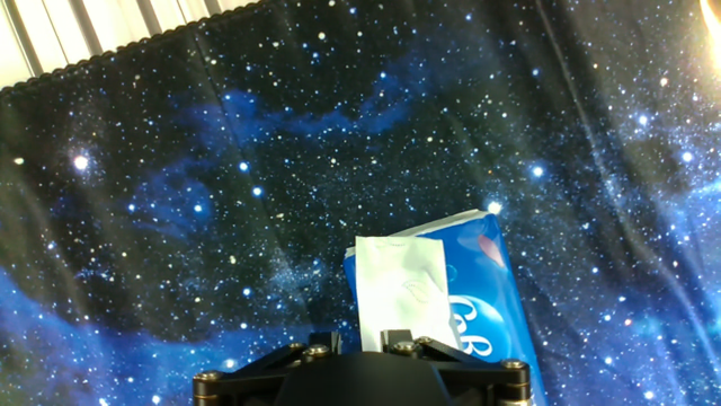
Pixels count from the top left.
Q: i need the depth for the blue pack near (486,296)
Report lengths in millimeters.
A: 294 mm
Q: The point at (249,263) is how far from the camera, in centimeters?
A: 33.4 cm
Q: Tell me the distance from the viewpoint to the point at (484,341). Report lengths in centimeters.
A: 29.3 cm
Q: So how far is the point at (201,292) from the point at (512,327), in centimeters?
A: 19.6 cm
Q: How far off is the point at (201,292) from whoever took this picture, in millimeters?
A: 333 mm
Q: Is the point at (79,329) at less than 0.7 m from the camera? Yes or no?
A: yes
